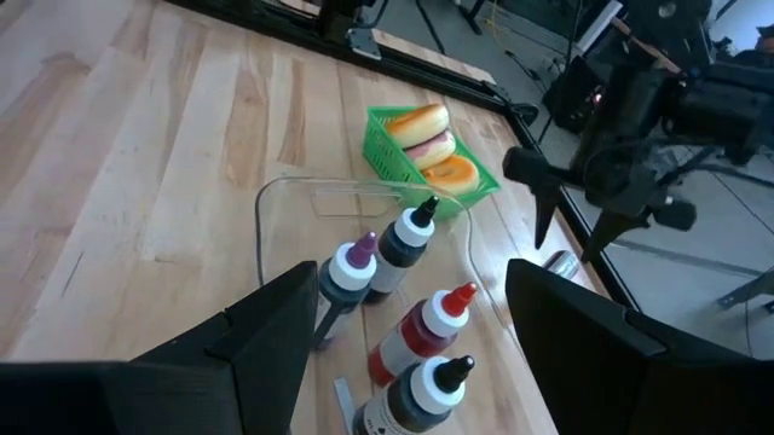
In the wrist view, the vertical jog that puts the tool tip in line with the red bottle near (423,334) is 4.2 in down.
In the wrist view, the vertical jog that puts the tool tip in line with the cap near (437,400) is 4.4 in down.
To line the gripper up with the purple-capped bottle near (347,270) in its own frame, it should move 1.3 in left and 2.4 in down.
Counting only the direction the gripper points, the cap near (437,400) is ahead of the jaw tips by 2.6 in.
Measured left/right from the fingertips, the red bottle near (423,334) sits 0.6 in right.
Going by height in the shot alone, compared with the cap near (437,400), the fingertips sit higher.
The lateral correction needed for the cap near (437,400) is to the right.
